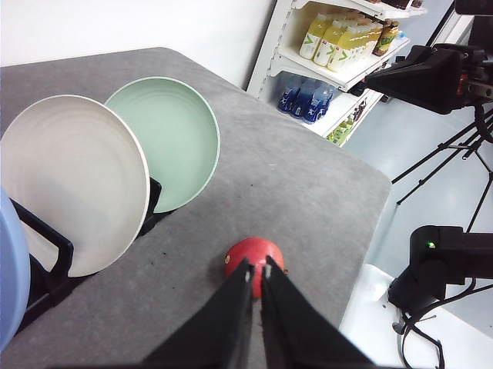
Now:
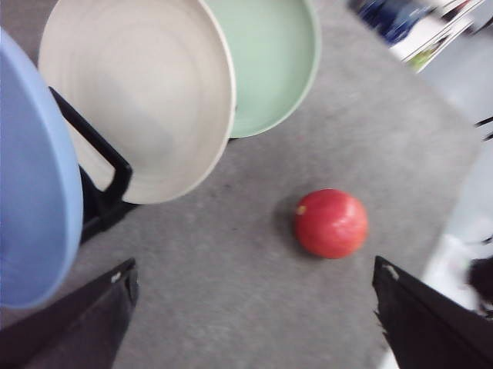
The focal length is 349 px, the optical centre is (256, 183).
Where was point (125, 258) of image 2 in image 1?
[74, 327]
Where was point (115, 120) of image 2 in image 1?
[58, 212]
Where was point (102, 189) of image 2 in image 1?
[50, 270]
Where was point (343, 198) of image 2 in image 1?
[260, 242]
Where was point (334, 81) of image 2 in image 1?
[254, 156]
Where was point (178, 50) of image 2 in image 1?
[103, 150]
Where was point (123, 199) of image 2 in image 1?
[69, 275]
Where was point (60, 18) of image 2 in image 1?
[8, 141]
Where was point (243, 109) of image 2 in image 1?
[170, 188]
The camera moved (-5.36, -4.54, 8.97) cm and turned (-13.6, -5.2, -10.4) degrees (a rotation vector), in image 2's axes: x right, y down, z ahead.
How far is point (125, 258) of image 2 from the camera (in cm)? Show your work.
Same point in image 1: (74, 327)
Lens distortion: small
Without the rotation = (74, 327) rotated by (13.6, 5.2, 10.4) degrees = (107, 205)
Disparity in y = 205 − 258 = -53 px
Pixels from centre = 205 − 183 = 22 px
Depth = (focal length × move down − pixels from centre × move ahead) ÷ disparity = (349 × (-4.54) − 22 × 8.97) ÷ (-53) = (-1584.46 − 197.34) ÷ (-53) = -1781.8 ÷ (-53) = 33.6 cm
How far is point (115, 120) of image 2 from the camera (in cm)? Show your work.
Same point in image 1: (58, 212)
Lens distortion: small
Without the rotation = (58, 212) rotated by (13.6, 5.2, 10.4) degrees = (100, 97)
Disparity in y = 97 − 120 = -23 px
Pixels from centre = 97 − 183 = -86 px
Depth = (focal length × move down − pixels from centre × move ahead) ÷ disparity = (349 × (-4.54) − (-86) × 8.97) ÷ (-23) = (-1584.46 − (-771.42)) ÷ (-23) = -813.04 ÷ (-23) = 35.3 cm
